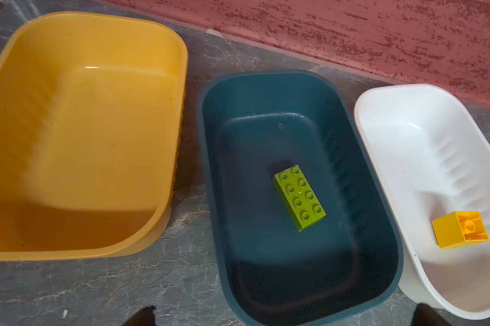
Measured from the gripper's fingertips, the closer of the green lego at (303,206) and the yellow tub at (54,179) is the green lego.
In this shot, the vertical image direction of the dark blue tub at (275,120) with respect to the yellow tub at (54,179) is up.
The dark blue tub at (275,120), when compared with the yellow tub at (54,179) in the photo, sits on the right.
